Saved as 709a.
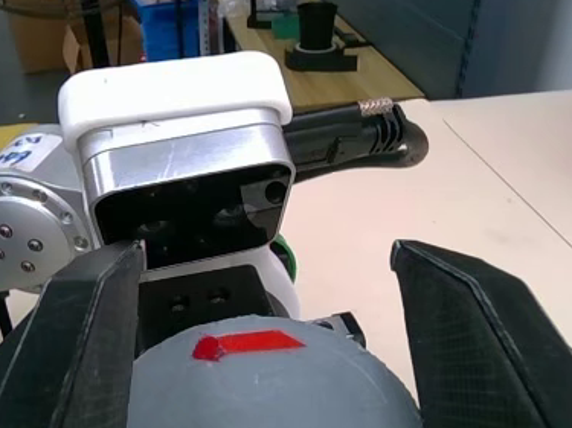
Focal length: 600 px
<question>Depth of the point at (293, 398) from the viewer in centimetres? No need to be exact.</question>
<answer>About 9 centimetres.</answer>
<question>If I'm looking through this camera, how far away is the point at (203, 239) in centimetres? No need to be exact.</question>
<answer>14 centimetres, roughly.</answer>
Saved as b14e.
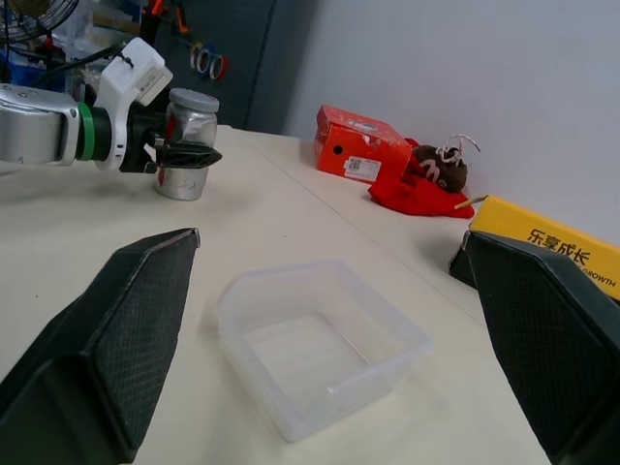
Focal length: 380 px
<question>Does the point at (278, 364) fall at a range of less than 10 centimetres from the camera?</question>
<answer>No</answer>
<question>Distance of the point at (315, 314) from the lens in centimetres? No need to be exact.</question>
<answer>Close to 31 centimetres.</answer>
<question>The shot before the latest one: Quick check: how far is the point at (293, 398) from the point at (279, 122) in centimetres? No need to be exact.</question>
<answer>Looks like 6 centimetres.</answer>
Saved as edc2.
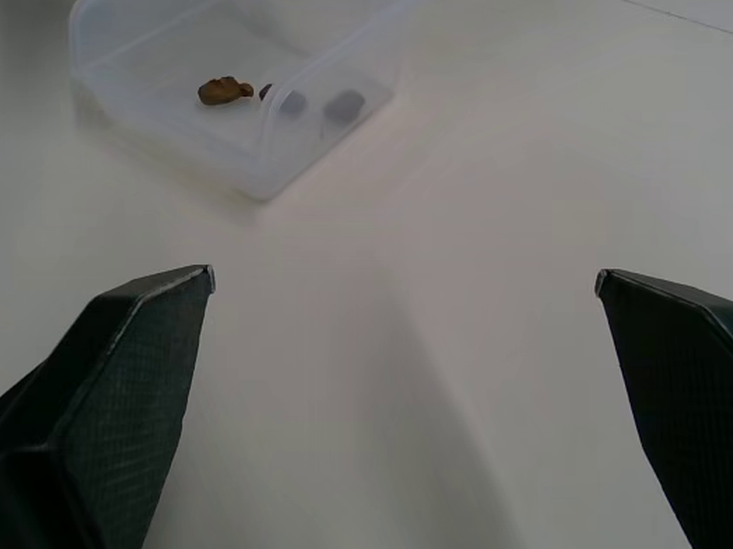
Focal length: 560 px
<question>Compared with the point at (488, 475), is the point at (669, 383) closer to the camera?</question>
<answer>Yes</answer>
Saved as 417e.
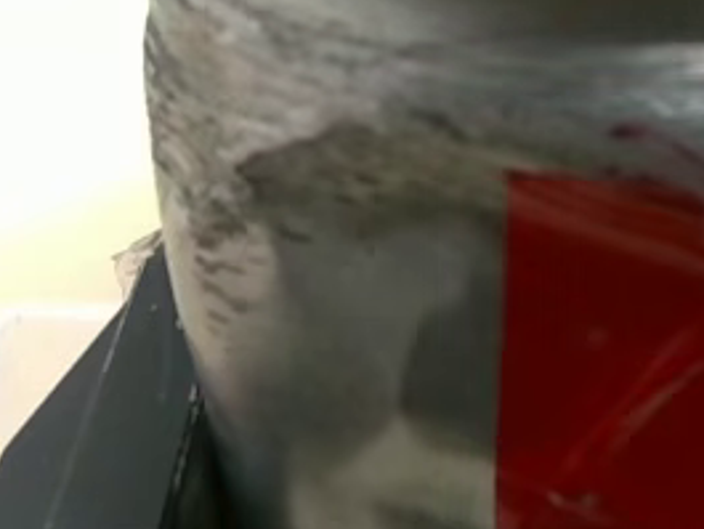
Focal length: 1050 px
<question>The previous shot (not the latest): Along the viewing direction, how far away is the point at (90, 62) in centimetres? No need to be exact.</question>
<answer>I'd say 24 centimetres.</answer>
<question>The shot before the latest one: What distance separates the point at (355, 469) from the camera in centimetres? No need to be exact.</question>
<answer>It's 14 centimetres away.</answer>
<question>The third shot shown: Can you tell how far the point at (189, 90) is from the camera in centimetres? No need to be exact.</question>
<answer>Close to 25 centimetres.</answer>
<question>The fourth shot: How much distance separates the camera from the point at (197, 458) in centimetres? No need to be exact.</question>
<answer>About 7 centimetres from the camera.</answer>
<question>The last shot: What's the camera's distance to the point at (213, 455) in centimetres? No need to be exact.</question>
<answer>7 centimetres from the camera.</answer>
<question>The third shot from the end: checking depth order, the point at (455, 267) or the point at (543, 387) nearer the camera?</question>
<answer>Looks like the point at (543, 387).</answer>
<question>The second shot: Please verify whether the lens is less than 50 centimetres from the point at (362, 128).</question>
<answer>No</answer>
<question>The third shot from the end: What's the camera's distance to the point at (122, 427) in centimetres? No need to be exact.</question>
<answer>It's roughly 6 centimetres from the lens.</answer>
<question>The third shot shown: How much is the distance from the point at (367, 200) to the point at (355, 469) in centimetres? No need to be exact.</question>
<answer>That's roughly 10 centimetres.</answer>
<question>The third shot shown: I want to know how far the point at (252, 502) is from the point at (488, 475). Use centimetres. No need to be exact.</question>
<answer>My estimate is 6 centimetres.</answer>
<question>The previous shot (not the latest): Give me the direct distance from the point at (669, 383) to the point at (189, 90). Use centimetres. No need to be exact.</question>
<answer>Around 23 centimetres.</answer>
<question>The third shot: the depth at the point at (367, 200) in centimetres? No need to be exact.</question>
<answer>It's roughly 21 centimetres from the lens.</answer>
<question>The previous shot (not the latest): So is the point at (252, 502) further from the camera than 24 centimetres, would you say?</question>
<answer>No</answer>
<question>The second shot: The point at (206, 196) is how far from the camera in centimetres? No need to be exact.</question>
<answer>Its depth is about 46 centimetres.</answer>
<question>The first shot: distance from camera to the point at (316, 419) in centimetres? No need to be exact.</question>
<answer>Its depth is about 9 centimetres.</answer>
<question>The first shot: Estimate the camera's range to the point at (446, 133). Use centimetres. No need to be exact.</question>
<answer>It's about 61 centimetres away.</answer>
